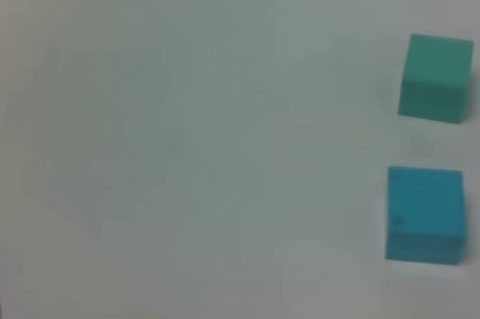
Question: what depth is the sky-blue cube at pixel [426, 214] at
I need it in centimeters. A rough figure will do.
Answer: 34 cm

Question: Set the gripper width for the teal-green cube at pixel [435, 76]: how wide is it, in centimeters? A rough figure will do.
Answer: 4 cm

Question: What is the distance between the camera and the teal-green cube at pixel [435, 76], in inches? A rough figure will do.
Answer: 15 in

